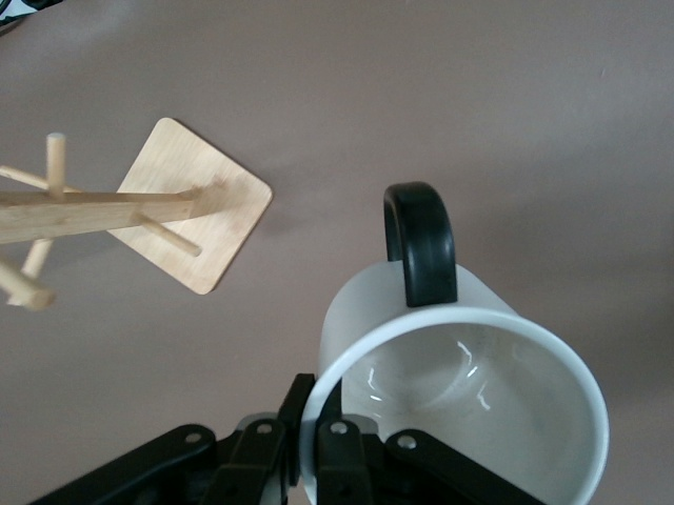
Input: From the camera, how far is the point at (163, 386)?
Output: 0.537 m
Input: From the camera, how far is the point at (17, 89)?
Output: 0.493 m
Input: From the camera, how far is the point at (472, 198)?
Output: 0.479 m
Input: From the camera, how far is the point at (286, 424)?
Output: 0.124 m
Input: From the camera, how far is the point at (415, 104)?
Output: 0.468 m
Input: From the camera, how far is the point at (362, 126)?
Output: 0.474 m
